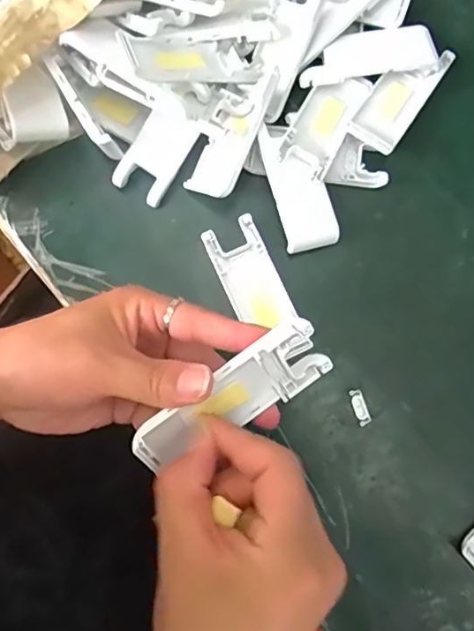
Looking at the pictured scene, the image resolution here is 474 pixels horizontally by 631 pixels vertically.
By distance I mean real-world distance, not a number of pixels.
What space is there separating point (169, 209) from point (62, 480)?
21.2cm

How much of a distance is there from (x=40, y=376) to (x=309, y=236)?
0.198 meters

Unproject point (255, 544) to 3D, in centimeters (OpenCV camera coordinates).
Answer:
(0.8, 9.3, 22.5)

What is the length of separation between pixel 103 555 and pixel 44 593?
50 millimetres

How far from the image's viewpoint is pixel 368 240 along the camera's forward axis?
0.377 m

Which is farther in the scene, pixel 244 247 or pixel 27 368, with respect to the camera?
pixel 244 247

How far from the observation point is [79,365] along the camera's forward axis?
258 mm

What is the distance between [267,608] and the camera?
216 mm

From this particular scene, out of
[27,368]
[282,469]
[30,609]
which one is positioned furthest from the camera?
[30,609]

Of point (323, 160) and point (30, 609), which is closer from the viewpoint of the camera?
point (30, 609)

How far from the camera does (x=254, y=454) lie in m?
0.243

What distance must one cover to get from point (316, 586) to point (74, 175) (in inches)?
12.46

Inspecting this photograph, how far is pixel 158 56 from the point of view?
0.353 meters

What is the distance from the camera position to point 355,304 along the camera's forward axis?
1.231 feet

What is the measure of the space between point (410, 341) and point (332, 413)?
0.074 meters

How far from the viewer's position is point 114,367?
258 millimetres

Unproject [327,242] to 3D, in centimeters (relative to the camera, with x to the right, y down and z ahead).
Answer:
(6.4, -5.3, 37.0)

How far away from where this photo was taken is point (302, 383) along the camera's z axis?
281 mm

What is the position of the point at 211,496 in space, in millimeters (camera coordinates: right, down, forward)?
(-12, 82, 250)

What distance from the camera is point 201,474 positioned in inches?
9.78

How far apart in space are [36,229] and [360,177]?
0.797 ft

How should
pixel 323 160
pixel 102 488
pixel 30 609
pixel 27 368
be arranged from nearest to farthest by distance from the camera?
pixel 27 368, pixel 30 609, pixel 323 160, pixel 102 488

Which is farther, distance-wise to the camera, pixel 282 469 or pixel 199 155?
pixel 199 155
